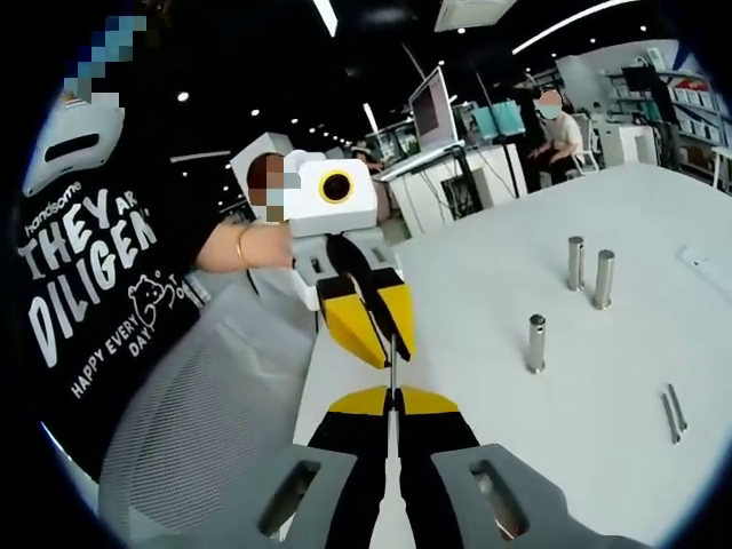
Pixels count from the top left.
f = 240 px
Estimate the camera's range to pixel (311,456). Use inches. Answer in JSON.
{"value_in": 2.0}
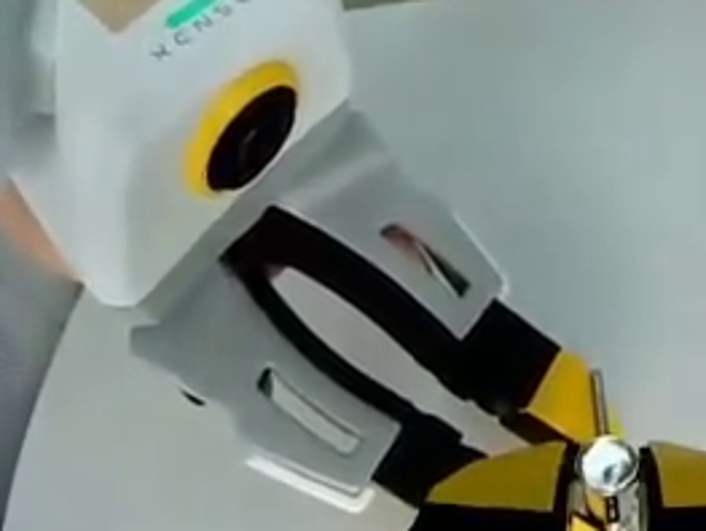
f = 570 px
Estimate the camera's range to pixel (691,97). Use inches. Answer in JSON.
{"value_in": 10.4}
